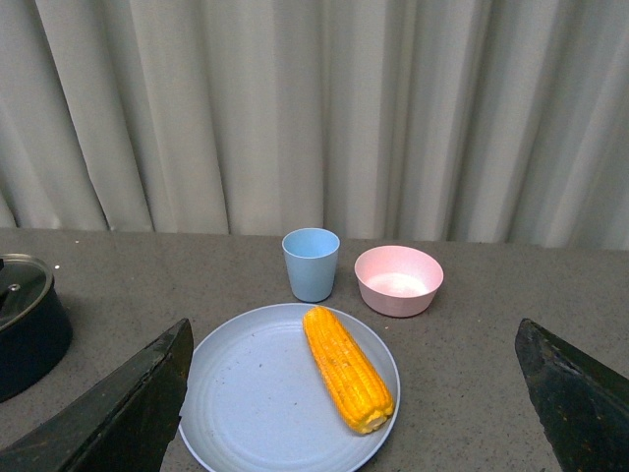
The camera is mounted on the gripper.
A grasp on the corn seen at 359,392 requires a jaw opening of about 4.7 centimeters.
